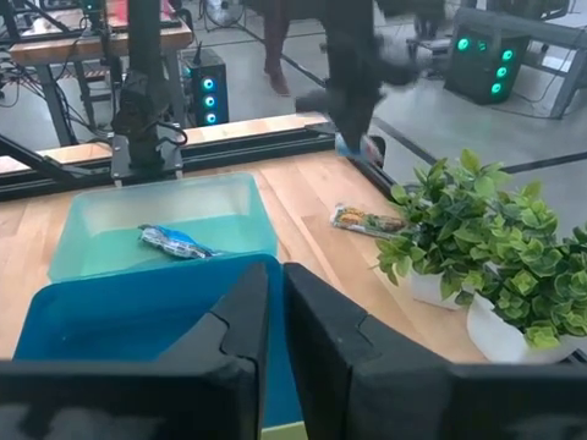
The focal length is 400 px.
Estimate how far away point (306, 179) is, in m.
0.685
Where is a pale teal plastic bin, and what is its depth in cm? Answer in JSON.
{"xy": [208, 207], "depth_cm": 60.8}
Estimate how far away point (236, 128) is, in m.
0.847
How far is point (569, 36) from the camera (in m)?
2.630
